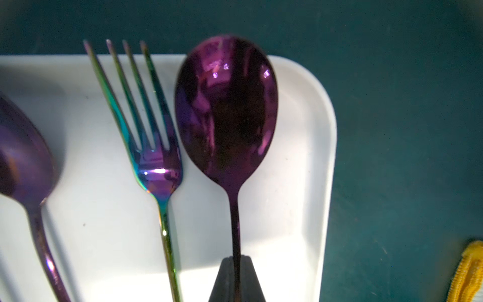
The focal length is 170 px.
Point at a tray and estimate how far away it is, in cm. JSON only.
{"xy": [99, 213], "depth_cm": 9.1}
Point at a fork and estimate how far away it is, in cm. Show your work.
Position in the image: (156, 162)
Opposite edges: (133, 170), (179, 154)
Apparent size = sqrt((179 - 133)^2 + (170 - 154)^2) = 49 px
Actual size: about 2.3 cm
Distance from the camera = focal length * actual size / apparent size = 170 * 2.3 / 49 = 8.0 cm
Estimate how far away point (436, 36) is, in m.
0.092
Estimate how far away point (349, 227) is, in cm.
11.8
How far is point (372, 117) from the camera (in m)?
0.099
